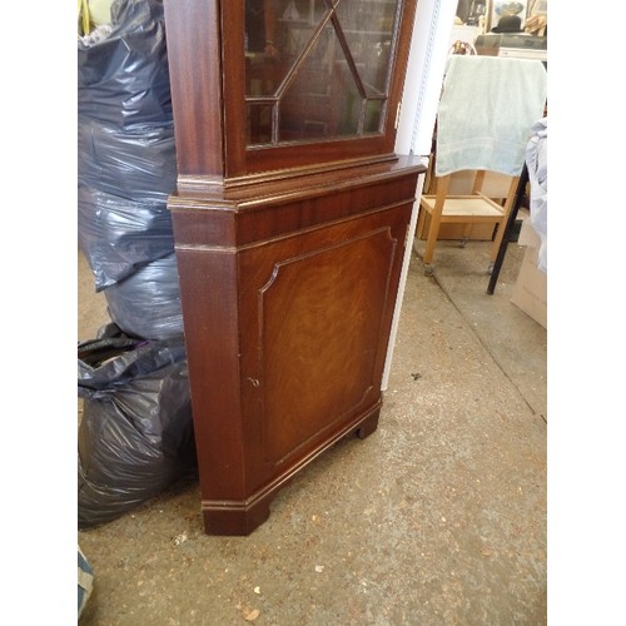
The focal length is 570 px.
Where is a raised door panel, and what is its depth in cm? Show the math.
Location: (314, 336)
Edge pixels: (257, 488), (359, 218)
Size in pixels = sqrt((359 - 257)**2 + (488 - 218)**2) = 289 px
True size ~ 65.2 cm
Depth = focal length * true size / size in pixels = 570 * 65.2 / 289 = 128.6 cm
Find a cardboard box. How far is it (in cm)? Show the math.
Location: (531, 279)
Edge pixels: (526, 220), (535, 321)
Size in pixels = sqrt((535 - 526)**2 + (321 - 220)**2) = 101 px
True size ~ 42.6 cm
Depth = focal length * true size / size in pixels = 570 * 42.6 / 101 = 240.4 cm
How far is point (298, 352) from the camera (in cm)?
126.2
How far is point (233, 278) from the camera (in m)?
1.049
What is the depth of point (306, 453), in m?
1.463
